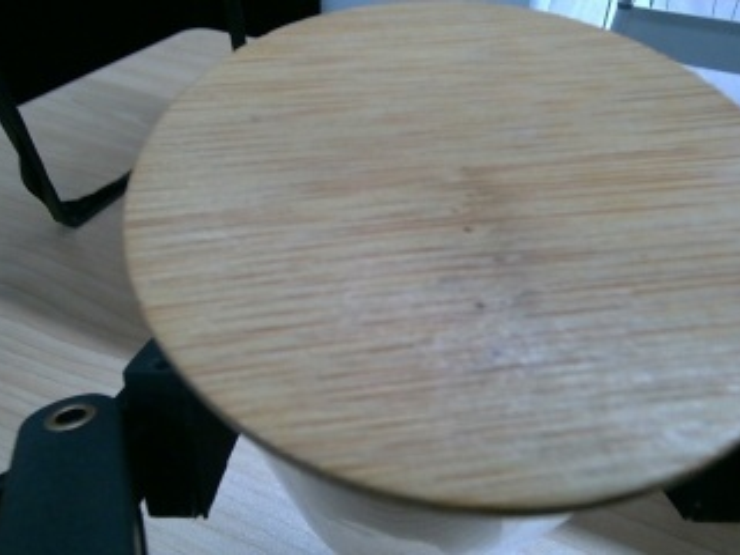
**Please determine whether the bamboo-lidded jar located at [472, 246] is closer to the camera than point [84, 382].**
Yes

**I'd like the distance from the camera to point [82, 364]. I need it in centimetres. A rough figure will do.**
24 cm

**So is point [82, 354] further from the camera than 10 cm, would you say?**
Yes

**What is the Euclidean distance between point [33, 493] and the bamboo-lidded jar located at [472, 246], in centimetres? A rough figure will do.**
6 cm

